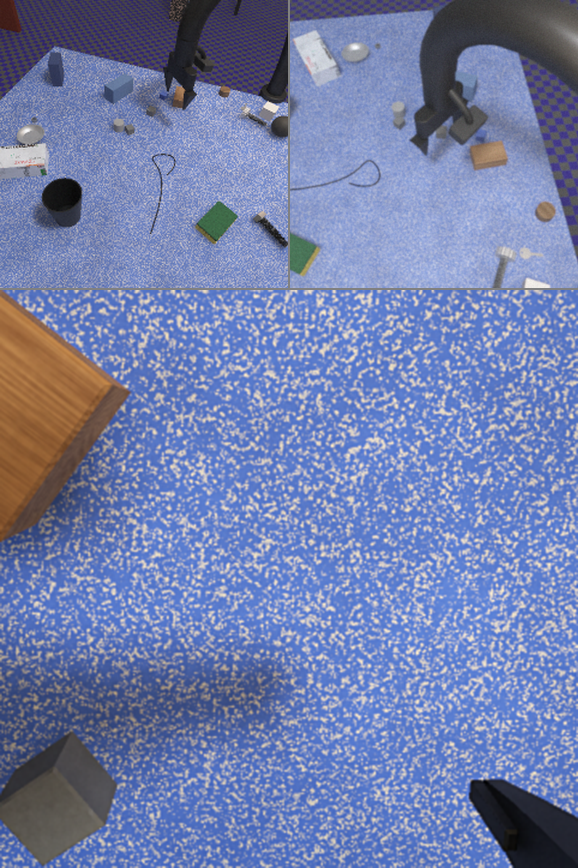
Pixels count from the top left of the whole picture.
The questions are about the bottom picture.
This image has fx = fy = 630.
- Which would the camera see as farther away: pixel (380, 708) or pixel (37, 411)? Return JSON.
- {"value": "pixel (380, 708)"}
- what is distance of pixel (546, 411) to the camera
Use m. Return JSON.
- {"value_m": 0.190}
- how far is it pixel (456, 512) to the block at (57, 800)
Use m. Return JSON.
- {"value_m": 0.145}
